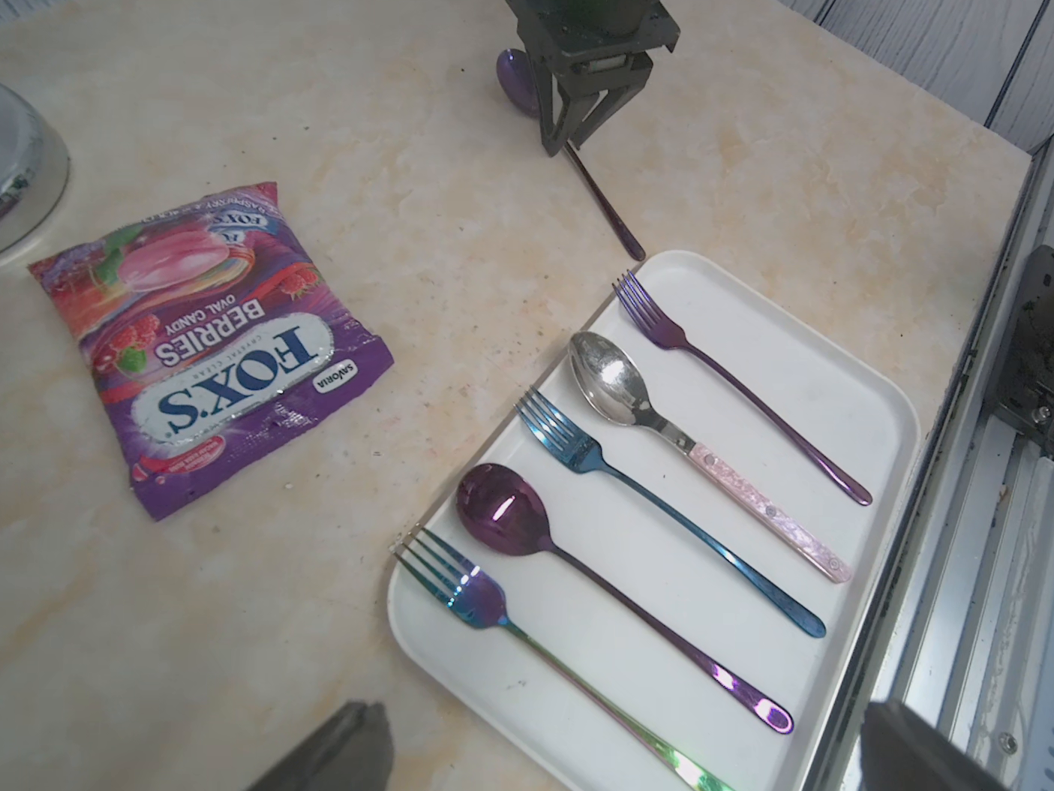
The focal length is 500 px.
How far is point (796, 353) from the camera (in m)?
0.358
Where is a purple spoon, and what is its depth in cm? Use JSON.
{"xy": [498, 504], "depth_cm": 24.8}
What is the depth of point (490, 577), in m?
0.252
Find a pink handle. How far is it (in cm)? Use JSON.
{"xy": [773, 517], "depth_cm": 29.5}
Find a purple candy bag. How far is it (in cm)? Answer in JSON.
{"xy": [228, 351], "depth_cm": 25.3}
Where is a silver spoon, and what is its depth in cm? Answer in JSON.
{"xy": [608, 379], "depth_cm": 30.0}
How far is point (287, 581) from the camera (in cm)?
24.0
